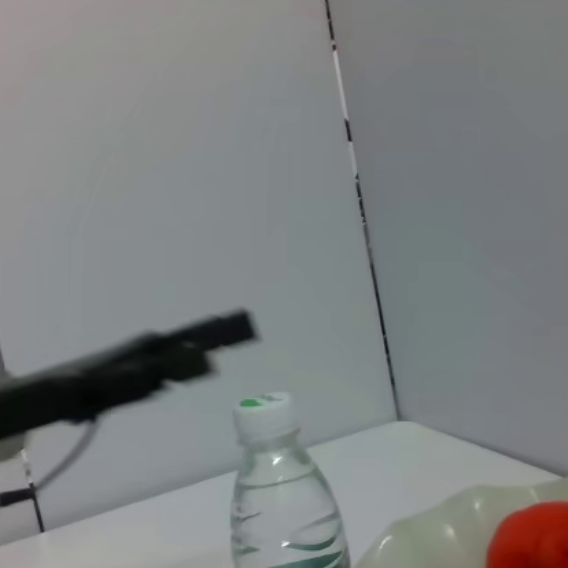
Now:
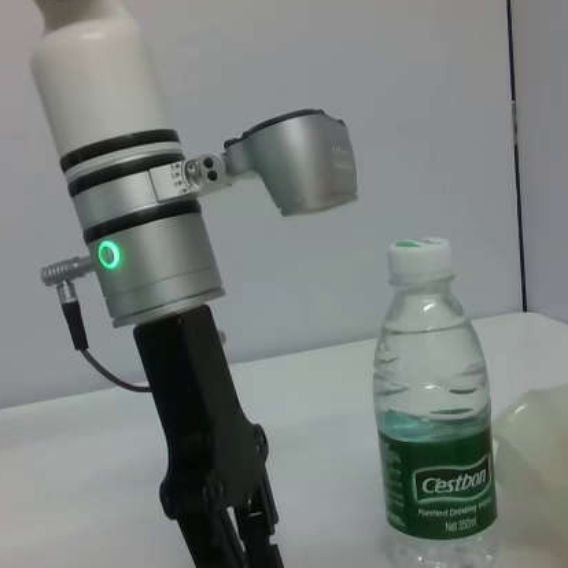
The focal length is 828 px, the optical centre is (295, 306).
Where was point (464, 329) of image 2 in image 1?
[313, 478]
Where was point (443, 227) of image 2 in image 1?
[312, 346]
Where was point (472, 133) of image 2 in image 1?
[329, 255]
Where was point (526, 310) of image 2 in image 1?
[399, 419]
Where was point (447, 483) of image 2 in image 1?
out of view
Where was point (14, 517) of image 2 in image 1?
out of view
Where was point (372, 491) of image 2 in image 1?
out of view
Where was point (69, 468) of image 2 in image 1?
out of view
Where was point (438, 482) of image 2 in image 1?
out of view
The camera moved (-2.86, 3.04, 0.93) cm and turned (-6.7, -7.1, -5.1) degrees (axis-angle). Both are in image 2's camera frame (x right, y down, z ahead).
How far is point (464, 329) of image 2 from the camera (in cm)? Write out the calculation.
Same point in image 1: (313, 478)
Lens distortion: small
Without the rotation = (313, 478) rotated by (6.7, 7.1, 5.1) degrees = (404, 386)
Disparity in x = 404 - 464 = -60 px
Pixels from centre = 404 - 295 = 109 px
Depth = (focal length × move right - pixels from centre × move ahead) / disparity = (828 × (-2.86) - 109 × 0.93) / (-60) = (-2368.08 - 101.37) / (-60) = -2469.45 / (-60) = 41.2 cm
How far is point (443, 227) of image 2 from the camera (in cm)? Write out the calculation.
Same point in image 1: (312, 346)
Lens distortion: small
Without the rotation = (312, 346) rotated by (6.7, 7.1, 5.1) degrees = (416, 255)
Disparity in y = 255 - 227 = 28 px
Pixels from centre = 255 - 306 = -51 px
Depth = (focal length × move down - pixels from centre × move ahead) / disparity = (828 × 3.04 - (-51) × 0.93) / 28 = (2517.12 - (-47.43)) / 28 = 2564.55 / 28 = 91.6 cm
